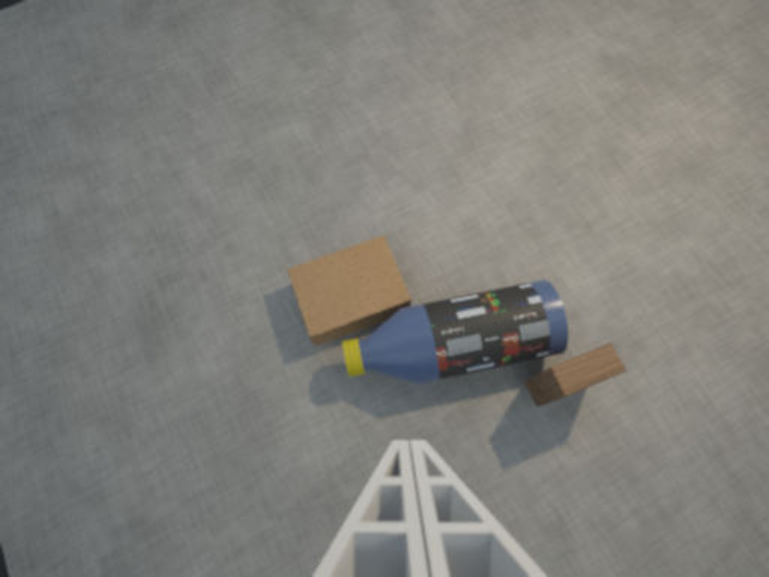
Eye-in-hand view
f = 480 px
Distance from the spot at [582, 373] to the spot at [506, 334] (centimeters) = 6 cm
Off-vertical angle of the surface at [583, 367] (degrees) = 90 deg
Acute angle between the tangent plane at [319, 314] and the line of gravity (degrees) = 90 deg
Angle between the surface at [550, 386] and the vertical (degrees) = 0 deg
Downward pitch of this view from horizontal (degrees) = 71 deg
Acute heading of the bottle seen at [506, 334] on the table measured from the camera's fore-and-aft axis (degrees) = 82 deg
